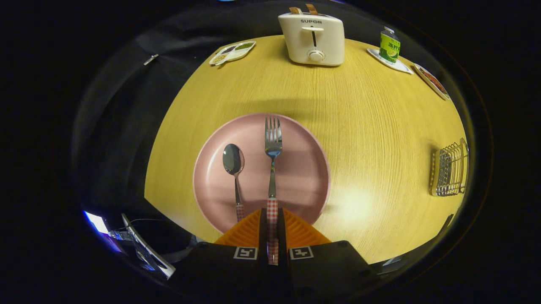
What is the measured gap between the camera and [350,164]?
0.174 m

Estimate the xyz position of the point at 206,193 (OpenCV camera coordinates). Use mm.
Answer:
(-112, 69, 206)

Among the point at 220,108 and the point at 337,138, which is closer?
the point at 337,138

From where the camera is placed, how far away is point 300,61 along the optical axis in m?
0.223

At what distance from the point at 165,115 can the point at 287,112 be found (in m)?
0.398

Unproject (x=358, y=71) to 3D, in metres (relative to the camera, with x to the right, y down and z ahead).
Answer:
(0.192, -0.224, 0.206)

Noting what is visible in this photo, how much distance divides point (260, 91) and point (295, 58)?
0.124 metres

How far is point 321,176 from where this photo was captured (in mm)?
168

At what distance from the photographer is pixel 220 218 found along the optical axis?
0.191 meters

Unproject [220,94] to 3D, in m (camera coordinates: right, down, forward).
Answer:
(-0.123, -0.170, 0.279)

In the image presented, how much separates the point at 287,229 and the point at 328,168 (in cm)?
9.5

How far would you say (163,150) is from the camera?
288 mm

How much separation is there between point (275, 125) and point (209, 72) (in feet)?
1.212

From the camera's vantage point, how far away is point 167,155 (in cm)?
27.8

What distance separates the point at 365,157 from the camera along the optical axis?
170 millimetres

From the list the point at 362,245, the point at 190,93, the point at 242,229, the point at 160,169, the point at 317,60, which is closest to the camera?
the point at 242,229

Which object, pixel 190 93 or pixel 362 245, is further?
pixel 190 93

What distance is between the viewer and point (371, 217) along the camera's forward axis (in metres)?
0.144

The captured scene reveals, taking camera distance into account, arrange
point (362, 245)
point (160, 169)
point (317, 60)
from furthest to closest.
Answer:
1. point (160, 169)
2. point (317, 60)
3. point (362, 245)

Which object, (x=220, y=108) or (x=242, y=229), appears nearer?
(x=242, y=229)

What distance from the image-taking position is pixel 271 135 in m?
0.188

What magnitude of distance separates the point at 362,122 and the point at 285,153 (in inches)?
5.46

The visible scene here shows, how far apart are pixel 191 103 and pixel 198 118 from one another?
0.089 meters
